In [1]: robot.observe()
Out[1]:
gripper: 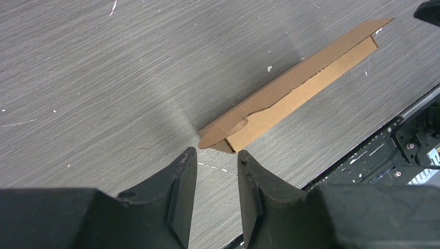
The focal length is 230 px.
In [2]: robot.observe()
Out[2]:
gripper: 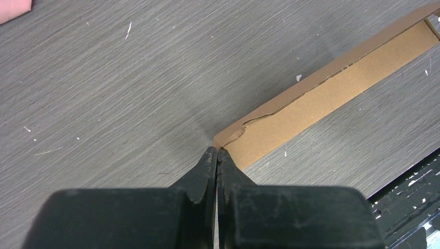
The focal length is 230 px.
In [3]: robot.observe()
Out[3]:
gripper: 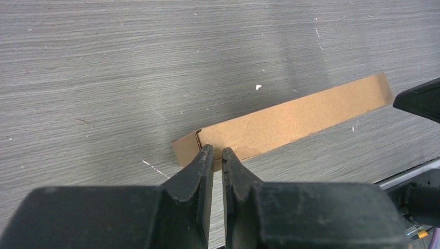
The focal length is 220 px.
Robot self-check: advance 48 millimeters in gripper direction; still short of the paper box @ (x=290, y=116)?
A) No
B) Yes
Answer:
A) No
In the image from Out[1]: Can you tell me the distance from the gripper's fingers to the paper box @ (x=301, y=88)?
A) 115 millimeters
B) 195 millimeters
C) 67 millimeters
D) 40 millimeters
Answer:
A) 115 millimeters
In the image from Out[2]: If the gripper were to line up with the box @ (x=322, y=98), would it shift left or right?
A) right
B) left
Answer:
A) right
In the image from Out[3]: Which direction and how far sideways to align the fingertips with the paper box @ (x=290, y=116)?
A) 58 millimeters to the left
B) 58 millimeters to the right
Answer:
B) 58 millimeters to the right
